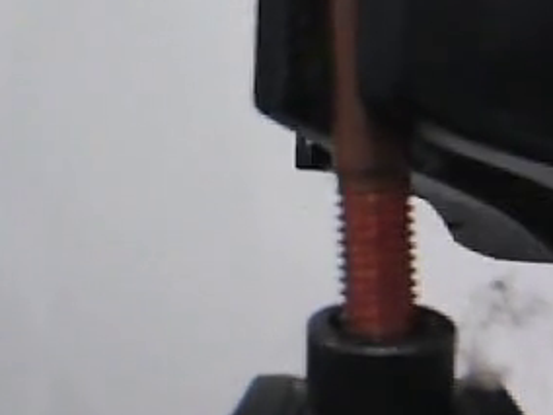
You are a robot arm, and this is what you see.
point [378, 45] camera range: 9.4 cm
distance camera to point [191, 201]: 85.1 cm
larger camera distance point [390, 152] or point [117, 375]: point [117, 375]
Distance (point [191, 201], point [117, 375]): 21.2 cm
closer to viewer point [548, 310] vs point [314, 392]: point [314, 392]
